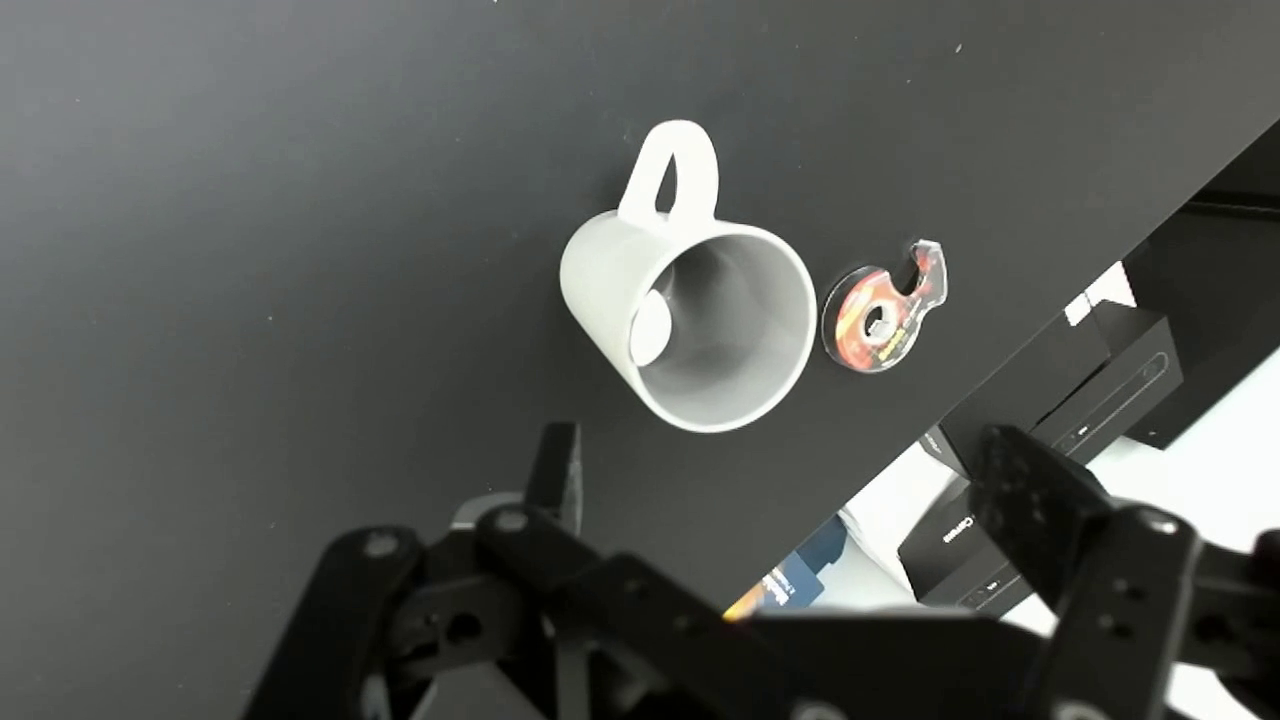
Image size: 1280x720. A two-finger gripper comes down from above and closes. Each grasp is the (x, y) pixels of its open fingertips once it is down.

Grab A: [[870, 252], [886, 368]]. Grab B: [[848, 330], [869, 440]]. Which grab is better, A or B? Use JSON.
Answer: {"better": "A", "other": "finger_hits_object"}

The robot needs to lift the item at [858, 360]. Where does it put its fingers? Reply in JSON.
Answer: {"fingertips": [[836, 269], [873, 375]]}

